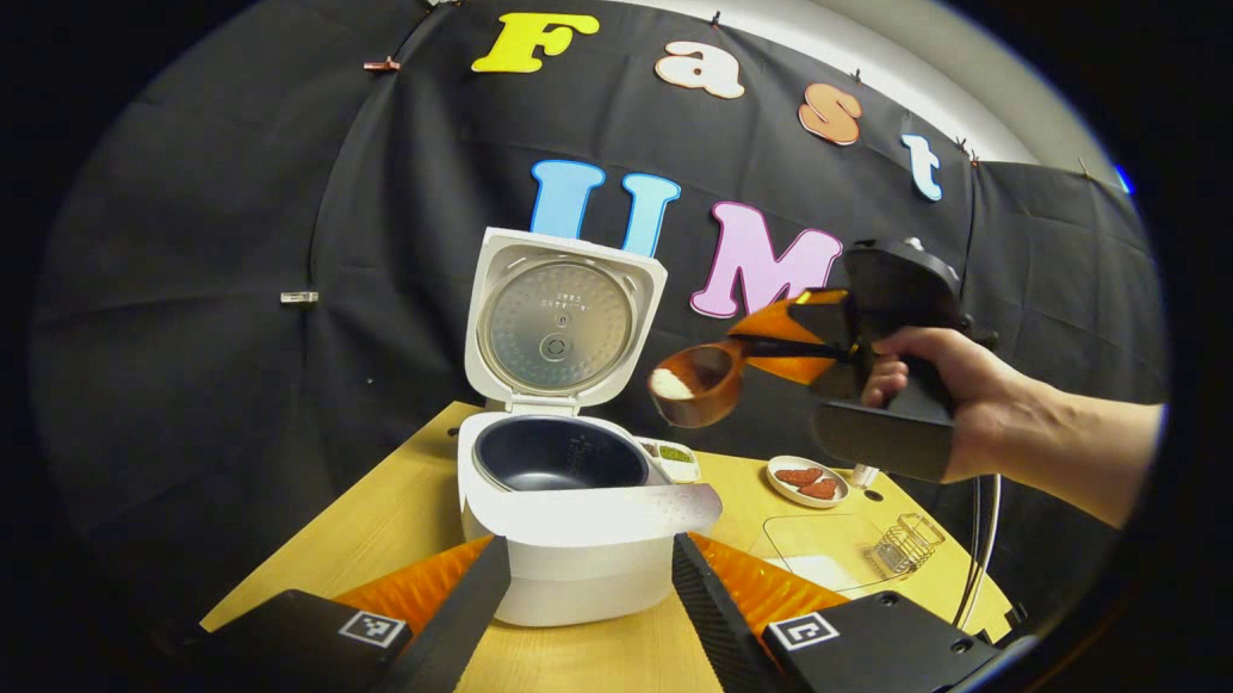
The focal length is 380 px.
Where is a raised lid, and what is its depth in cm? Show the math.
Position in the image: (562, 319)
Opposite edges: (469, 310), (642, 345)
Size in pixels = √((642 - 469)² + (345 - 310)²) = 177 px
Real size ≈ 23.1 cm
Depth = focal length · real size / size in pixels = 380 · 23.1 / 177 = 49.6 cm
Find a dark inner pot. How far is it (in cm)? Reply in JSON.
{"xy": [552, 456], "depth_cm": 53.4}
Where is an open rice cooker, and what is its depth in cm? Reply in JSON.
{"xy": [576, 503], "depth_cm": 28.6}
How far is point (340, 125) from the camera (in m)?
0.585
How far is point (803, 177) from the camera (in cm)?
71.7
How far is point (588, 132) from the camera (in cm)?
70.5
